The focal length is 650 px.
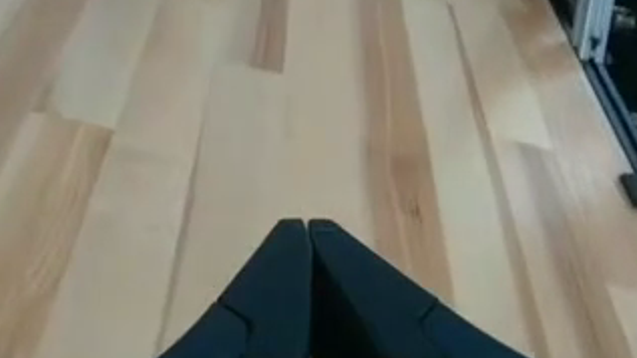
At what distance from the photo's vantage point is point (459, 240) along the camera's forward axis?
0.356 m

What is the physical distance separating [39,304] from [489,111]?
1.028 feet

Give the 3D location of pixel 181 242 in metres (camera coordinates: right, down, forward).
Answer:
(-0.064, 0.029, 0.303)

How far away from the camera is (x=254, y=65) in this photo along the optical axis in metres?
0.412

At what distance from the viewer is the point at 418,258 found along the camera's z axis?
340mm

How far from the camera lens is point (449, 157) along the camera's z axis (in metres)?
0.403

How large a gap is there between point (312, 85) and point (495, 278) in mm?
160

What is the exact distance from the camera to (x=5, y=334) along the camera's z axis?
24.7 centimetres

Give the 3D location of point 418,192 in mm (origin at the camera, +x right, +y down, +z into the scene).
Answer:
(55, 7, 374)

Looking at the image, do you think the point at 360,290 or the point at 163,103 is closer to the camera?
the point at 360,290

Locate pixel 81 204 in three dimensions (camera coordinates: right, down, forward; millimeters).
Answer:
(-113, 12, 300)

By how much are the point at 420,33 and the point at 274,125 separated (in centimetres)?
17.6

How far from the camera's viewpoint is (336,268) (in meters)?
0.088

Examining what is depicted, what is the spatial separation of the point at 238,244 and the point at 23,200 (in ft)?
0.338

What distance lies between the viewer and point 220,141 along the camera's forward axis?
356mm

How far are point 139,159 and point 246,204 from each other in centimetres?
6.0

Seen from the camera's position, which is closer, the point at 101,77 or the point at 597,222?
the point at 101,77

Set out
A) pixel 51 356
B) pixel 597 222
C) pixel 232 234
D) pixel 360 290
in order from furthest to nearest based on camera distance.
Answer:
pixel 597 222 > pixel 232 234 > pixel 51 356 > pixel 360 290

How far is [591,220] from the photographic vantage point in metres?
0.401

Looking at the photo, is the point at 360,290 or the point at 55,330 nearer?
the point at 360,290

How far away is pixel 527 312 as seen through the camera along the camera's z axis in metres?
0.336

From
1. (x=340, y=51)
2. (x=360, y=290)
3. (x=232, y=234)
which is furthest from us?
(x=340, y=51)

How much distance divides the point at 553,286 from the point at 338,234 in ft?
0.923
